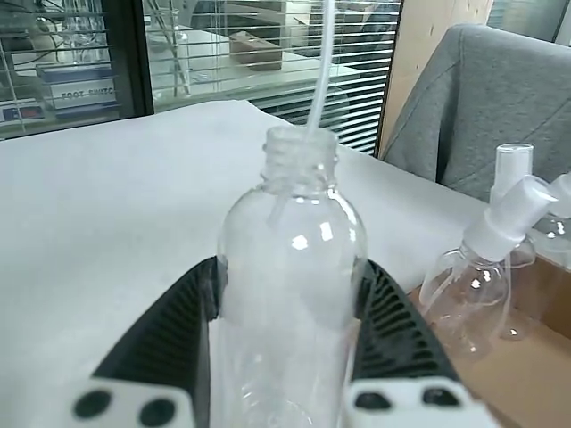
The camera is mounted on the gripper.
Compute the depth of pixel (118, 376) in camera coordinates. Use cm. Tell me briefly. 7.9 centimetres from the camera.
How far off is pixel (350, 167) from whoever took this picture? Use cm. Answer in a sentence. It's about 56.3 centimetres away.
Which lies at a shorter distance from the camera: pixel (416, 413) or pixel (427, 197)? Answer in a sentence. Pixel (416, 413) is closest.
